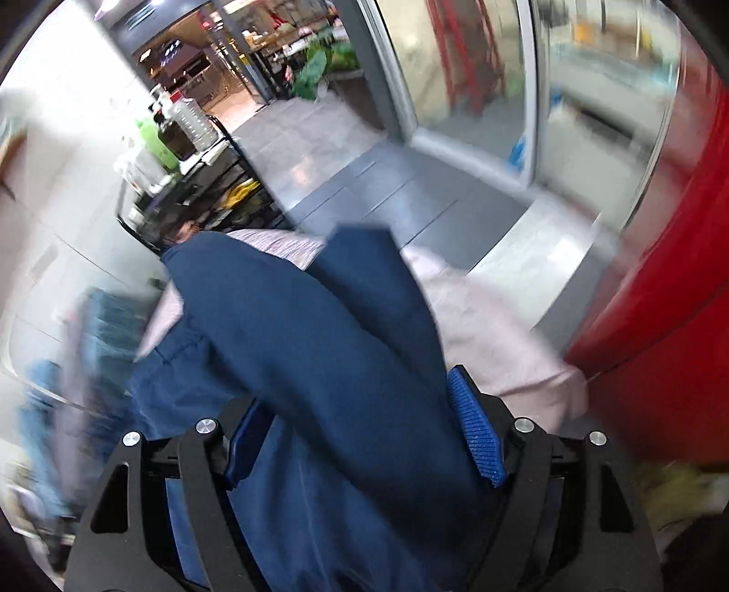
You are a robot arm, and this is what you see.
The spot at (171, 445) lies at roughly 63 millimetres from the camera.
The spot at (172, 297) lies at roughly 493 millimetres from the camera.
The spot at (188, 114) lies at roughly 495 millimetres from the camera.
